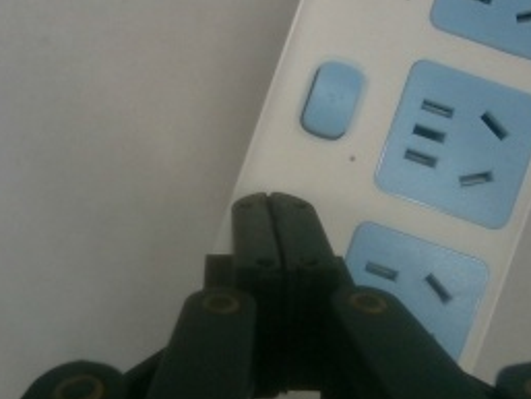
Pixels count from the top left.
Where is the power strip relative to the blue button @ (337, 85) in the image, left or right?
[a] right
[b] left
a
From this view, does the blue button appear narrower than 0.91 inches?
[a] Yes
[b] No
a
